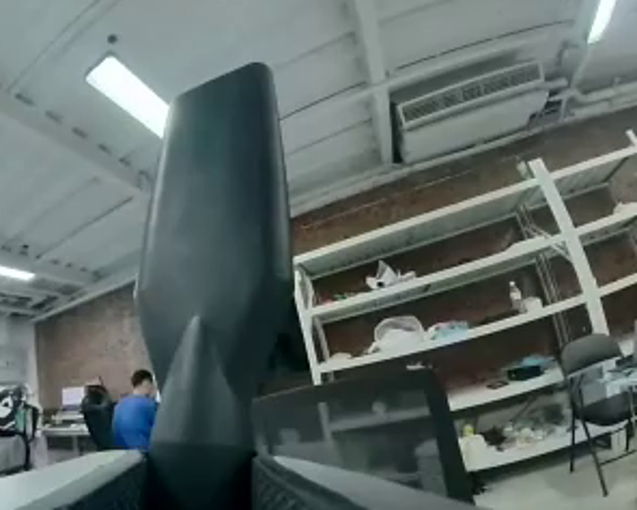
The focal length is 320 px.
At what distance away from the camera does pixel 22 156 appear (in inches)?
72.50

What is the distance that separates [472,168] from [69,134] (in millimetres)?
3565

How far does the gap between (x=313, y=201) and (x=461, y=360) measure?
204.6 cm

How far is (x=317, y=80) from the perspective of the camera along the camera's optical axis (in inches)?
97.14

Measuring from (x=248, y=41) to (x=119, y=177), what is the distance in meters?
1.45

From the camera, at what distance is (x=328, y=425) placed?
2.174ft

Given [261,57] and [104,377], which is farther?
[104,377]

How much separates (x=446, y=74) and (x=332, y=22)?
45.23 inches

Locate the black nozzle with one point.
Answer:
(214, 278)

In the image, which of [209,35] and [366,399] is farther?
[209,35]

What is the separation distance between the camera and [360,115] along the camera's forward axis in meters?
3.00

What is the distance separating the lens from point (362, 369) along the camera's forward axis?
281.1 cm

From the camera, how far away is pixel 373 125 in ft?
10.41

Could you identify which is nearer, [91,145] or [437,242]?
[91,145]

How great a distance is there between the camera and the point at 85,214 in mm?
2814

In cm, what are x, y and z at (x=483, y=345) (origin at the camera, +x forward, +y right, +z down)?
(278.7, 143.3, 71.8)

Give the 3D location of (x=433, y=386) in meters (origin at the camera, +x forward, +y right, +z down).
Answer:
(0.675, 0.251, 0.263)

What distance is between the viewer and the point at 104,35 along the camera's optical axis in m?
1.45
